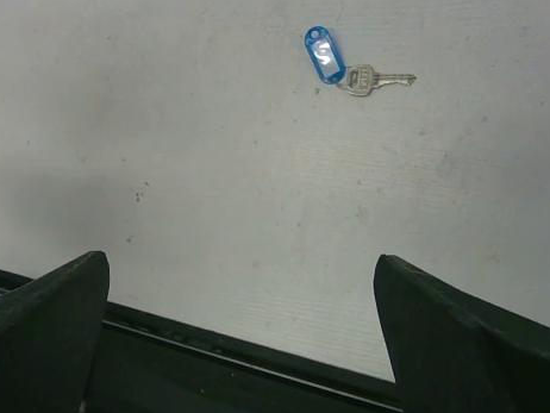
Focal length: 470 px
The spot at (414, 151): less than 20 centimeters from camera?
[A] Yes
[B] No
[B] No
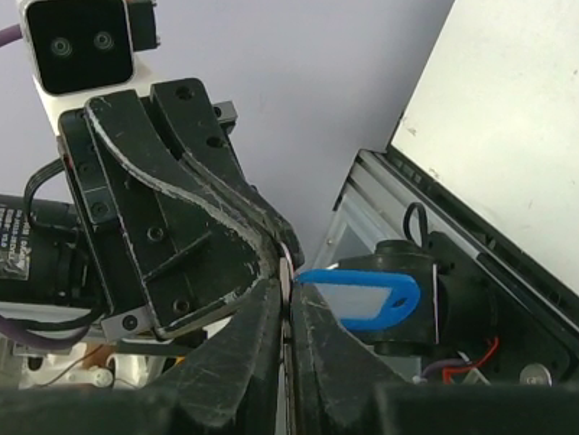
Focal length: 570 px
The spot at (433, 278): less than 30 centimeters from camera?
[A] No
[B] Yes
[A] No
